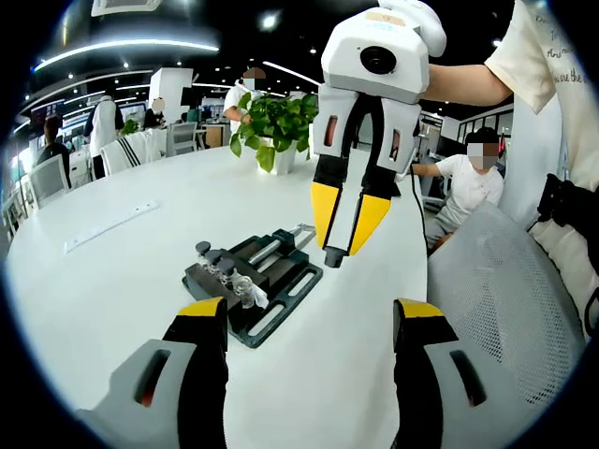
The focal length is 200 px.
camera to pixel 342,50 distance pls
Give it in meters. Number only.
0.091
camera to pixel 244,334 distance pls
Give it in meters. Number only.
0.168
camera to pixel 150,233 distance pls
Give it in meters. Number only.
0.291
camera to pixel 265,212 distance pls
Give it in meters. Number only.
0.418
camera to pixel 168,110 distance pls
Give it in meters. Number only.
2.904
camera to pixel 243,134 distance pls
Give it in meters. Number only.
0.575
